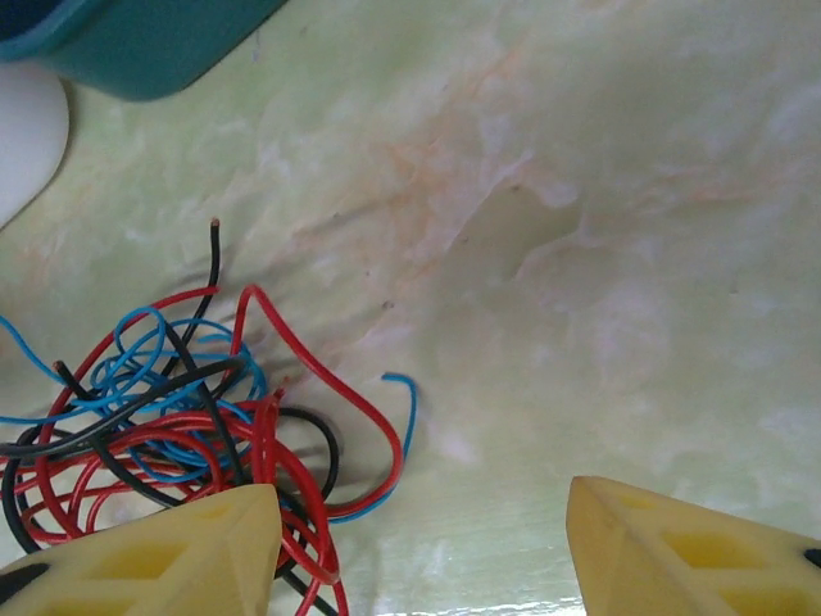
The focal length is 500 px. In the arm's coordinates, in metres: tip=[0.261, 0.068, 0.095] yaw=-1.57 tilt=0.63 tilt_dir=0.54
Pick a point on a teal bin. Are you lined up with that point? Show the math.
Teal bin: pixel (137, 50)
Spot straight below the gripper: (508, 437)
Error right in the image ≈ -0.125 m
Error up in the image ≈ 0.144 m
Image right, in the arm's axes = (cos(yaw), sin(yaw)) = (cos(-1.57), sin(-1.57)) = (0.001, -1.000)
Image up, in the arm's axes = (-sin(yaw), cos(yaw)) = (1.000, 0.001)
Move = error right · image right + error up · image up = -0.125 · (0.001, -1.000) + 0.144 · (1.000, 0.001) = (0.144, 0.125) m
Goal = tip + move = (0.261, 0.068) + (0.144, 0.125) = (0.405, 0.193) m
Distance to move = √(0.144² + 0.125²) = 0.191 m
Lined up (within 0.02 m)? 0.191 ≥ 0.02, so no
